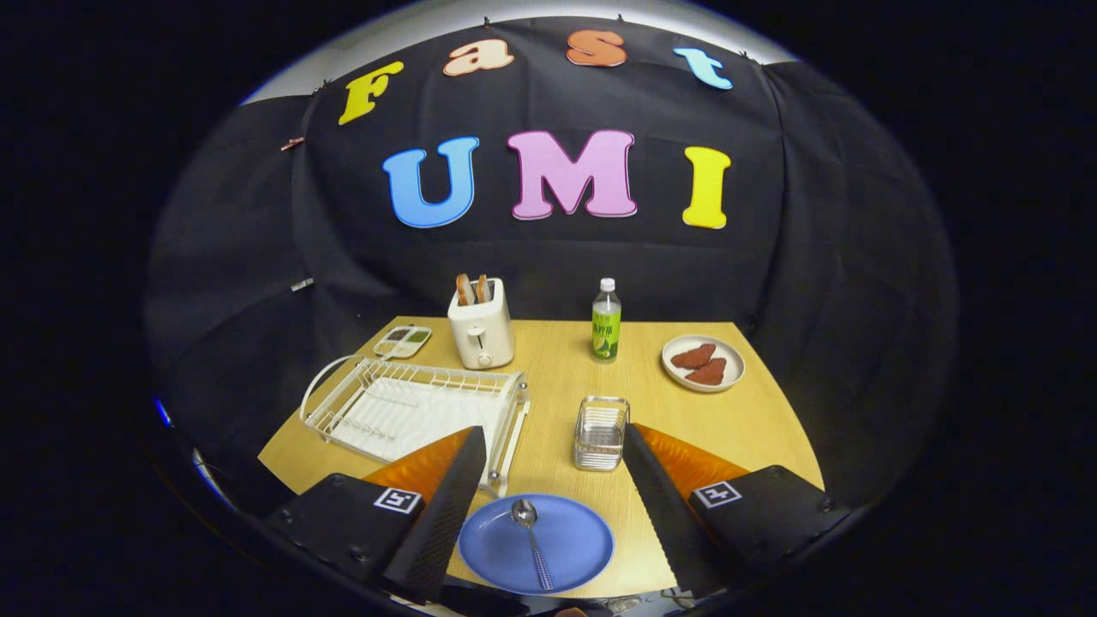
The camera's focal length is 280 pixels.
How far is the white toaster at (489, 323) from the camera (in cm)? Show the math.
True size ~ 12.6 cm
Edges: (452, 331), (510, 319)
Apparent size = sqrt((510 - 452)**2 + (331 - 319)**2) = 59 px
Depth = focal length * true size / apparent size = 280 * 12.6 / 59 = 59.8 cm
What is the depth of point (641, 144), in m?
0.59
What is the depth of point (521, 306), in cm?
88.6
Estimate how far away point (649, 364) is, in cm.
58.8
